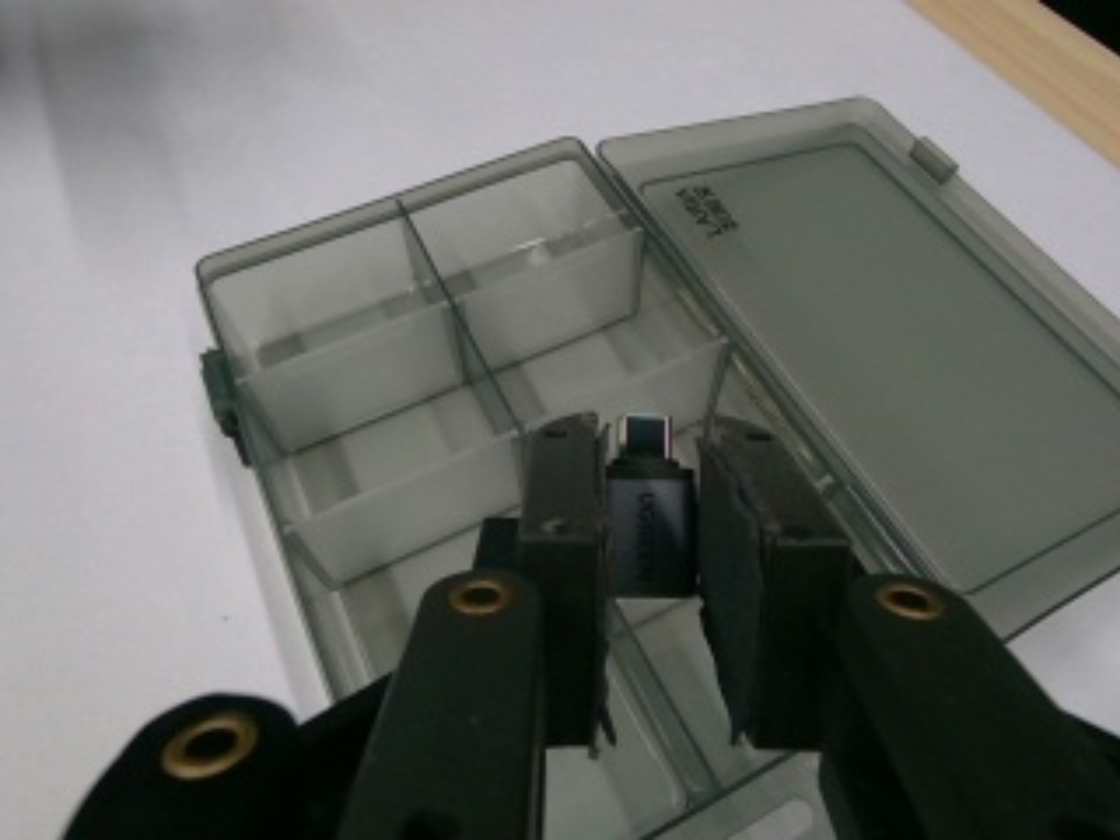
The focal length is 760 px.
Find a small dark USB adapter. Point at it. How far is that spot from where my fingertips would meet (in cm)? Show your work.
Where the fingertips would meet: pixel (632, 478), depth ~ 11.2 cm
Small dark USB adapter: pixel (649, 481), depth ~ 8.7 cm
Ahead = object depth - fingertip depth = 8.7 - 11.2 = -2.5 cm
Right of the fingertips ~ 0.0 cm
Down from the fingertips ~ -0.1 cm
Distance = sqrt(ahead**2 + right**2 + down**2) = sqrt((-2.5)**2 + 0.0**2 + (-0.1)**2) = 2.5 cm
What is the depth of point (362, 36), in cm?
36.0
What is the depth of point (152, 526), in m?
0.229
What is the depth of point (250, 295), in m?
0.240
